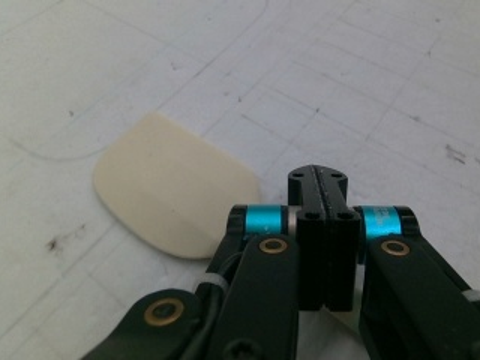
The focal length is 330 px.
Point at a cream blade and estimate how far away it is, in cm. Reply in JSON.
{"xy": [168, 183], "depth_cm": 11.9}
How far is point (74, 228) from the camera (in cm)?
11.1
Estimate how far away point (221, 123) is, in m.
0.133
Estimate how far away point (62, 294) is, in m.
0.100
